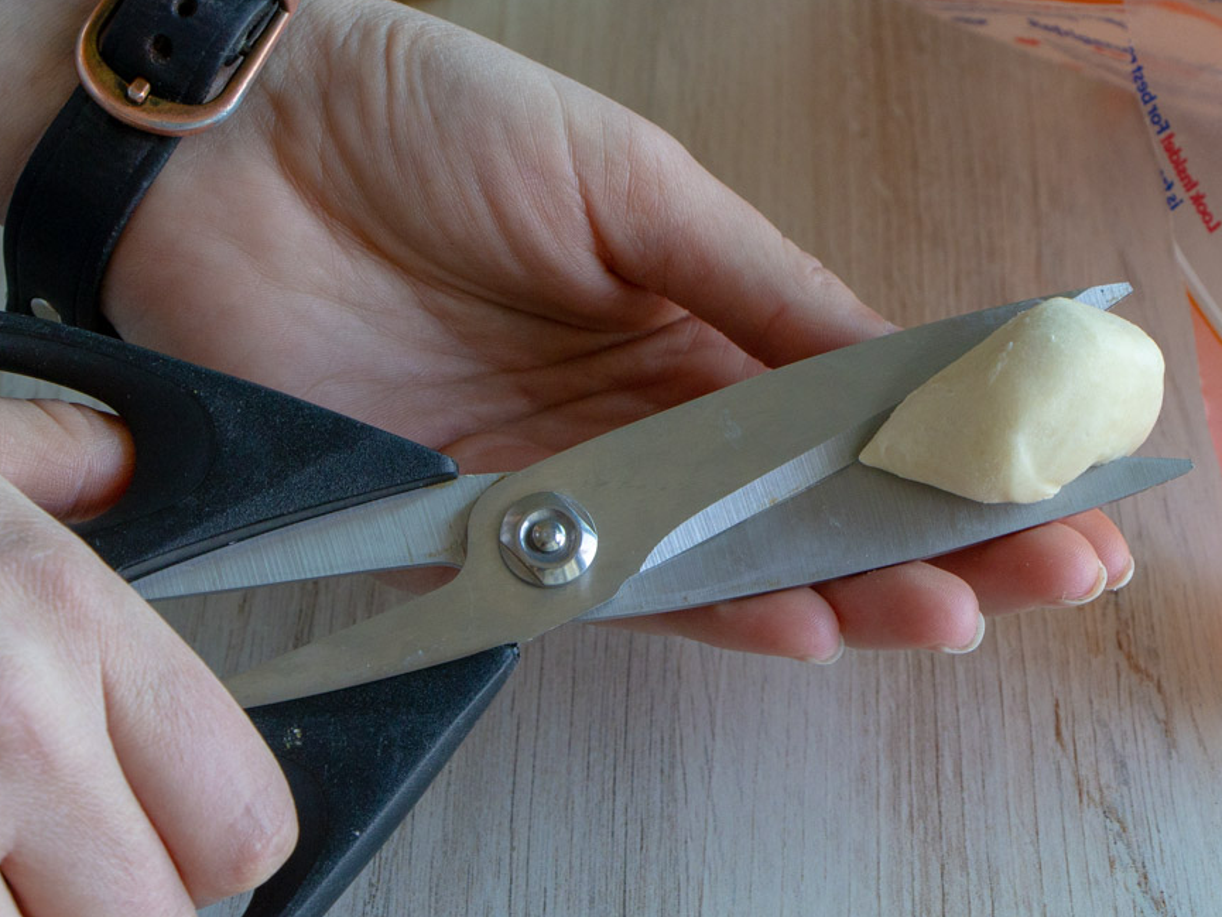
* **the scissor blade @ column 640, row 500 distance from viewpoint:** 22.9 cm
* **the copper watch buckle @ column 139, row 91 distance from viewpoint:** 25.9 cm
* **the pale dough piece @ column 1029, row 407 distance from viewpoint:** 22.9 cm
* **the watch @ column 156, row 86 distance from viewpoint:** 26.0 cm
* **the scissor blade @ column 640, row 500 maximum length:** 12.8 cm
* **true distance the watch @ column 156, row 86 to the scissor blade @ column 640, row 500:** 10.2 cm
